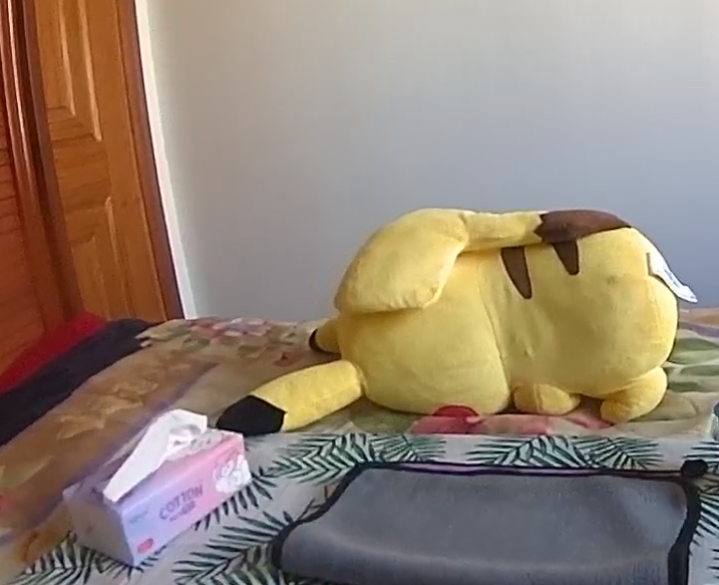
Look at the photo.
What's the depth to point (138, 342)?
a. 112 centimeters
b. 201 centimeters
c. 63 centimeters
a

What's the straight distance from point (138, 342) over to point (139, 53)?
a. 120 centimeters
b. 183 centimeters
a

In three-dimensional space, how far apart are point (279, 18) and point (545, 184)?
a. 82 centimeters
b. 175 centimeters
a

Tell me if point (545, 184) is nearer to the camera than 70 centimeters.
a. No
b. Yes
a

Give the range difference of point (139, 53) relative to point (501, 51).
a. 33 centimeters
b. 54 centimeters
a

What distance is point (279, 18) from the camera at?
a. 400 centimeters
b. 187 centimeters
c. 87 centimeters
b

